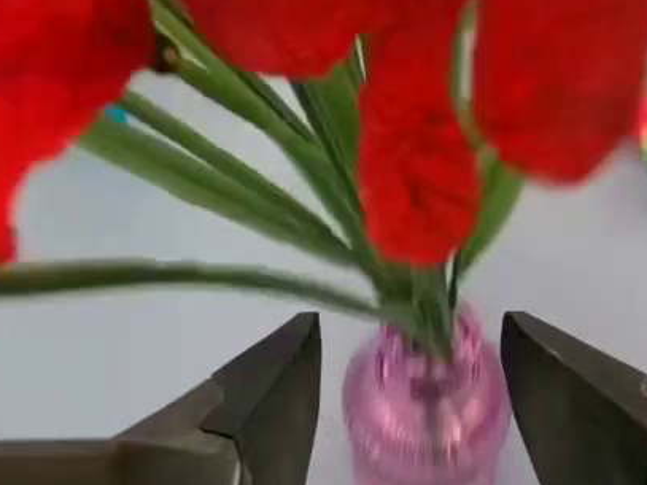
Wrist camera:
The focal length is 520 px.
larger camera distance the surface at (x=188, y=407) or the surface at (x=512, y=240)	The surface at (x=512, y=240).
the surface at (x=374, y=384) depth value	0.17 m.
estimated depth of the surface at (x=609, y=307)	0.29 m.
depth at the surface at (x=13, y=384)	0.31 m.
